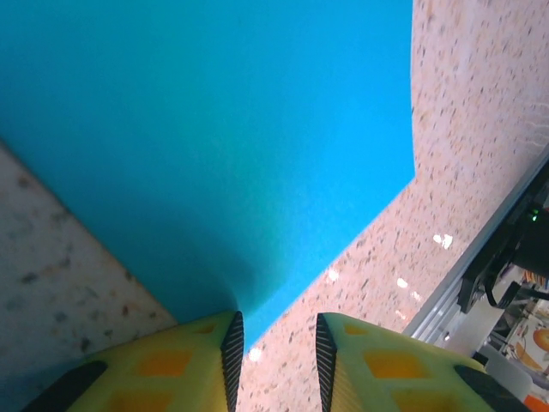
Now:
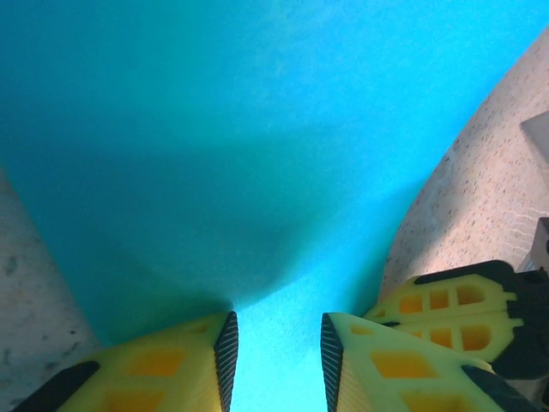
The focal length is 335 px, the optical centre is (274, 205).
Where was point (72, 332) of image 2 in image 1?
moved
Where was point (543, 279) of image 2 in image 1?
moved
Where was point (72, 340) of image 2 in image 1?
moved
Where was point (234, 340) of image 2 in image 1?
on the gripper
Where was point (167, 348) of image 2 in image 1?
on the gripper
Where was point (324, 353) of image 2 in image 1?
on the gripper
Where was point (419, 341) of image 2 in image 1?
on the gripper
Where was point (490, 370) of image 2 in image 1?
on the gripper
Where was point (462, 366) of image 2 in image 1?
on the gripper
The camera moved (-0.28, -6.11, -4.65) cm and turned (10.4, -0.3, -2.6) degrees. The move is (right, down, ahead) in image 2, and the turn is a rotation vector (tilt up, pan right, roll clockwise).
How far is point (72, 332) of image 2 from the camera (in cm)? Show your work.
Match in image 1: it moved, so can't triangulate
Estimated depth ≈ 7.0 cm
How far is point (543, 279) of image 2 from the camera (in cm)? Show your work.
Match in image 1: it moved, so can't triangulate
Estimated depth ≈ 12.8 cm
